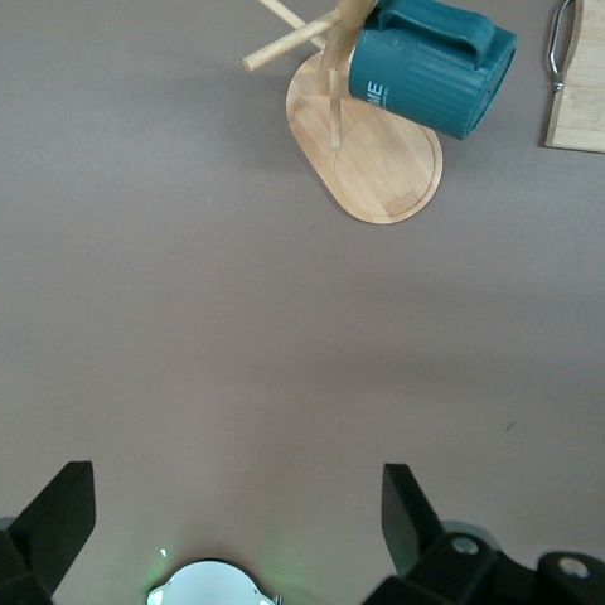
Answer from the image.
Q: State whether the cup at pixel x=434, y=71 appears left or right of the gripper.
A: I'm going with right.
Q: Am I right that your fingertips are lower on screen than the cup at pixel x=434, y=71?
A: Yes.
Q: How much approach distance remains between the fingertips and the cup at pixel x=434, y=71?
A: Roughly 19.0 centimeters.
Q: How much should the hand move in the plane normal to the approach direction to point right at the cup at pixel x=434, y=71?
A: It's 12.4 centimeters right and 21.0 centimeters up in the gripper's frame.
